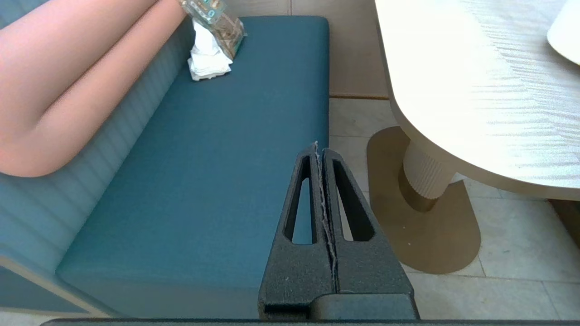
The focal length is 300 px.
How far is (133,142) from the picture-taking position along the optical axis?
836 millimetres

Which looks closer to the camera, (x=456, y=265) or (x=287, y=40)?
(x=456, y=265)

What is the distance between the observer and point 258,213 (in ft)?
2.100

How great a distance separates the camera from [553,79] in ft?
1.410

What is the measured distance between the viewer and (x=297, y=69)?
40.67 inches

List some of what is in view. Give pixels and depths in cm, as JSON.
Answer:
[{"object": "light tiled floor", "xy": [512, 253], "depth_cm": 102.2}, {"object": "brass-coloured floor plate", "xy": [425, 217], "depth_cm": 113.1}]

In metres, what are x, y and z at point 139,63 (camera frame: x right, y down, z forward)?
(-0.374, -0.251, 0.736)

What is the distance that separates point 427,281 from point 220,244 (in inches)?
29.55

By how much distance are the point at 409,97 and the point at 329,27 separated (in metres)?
1.194

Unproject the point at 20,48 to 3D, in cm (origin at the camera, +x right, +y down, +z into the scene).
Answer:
(-44.4, -18.9, 48.6)

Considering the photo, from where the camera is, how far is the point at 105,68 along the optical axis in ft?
2.088

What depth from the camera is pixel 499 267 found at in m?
0.995

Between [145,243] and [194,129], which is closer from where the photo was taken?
[145,243]

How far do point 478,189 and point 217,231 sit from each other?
3.605ft

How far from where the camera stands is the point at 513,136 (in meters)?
0.351

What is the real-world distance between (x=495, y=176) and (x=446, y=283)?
32.15 inches

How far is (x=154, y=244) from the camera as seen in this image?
0.602m

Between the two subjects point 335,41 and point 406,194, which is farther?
point 335,41
